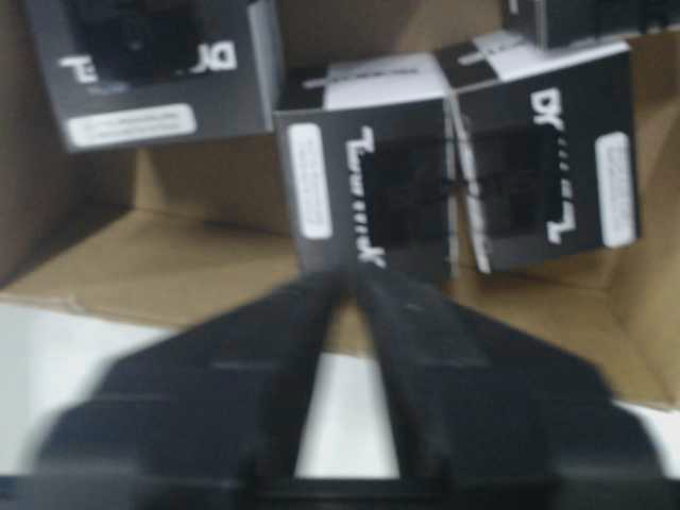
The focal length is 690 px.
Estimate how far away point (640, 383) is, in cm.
22.4
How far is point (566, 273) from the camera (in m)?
0.263
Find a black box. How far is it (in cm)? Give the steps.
Location: (140, 71)
Endpoints: (44, 76), (280, 54)
Size in the image = √((280 − 44)² + (76 − 54)²) = 237 px
True size ≈ 6.7 cm
Distance from the camera = focal length × true size ÷ size in the image = 690 × 6.7 ÷ 237 = 19.5 cm
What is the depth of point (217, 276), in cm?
23.1
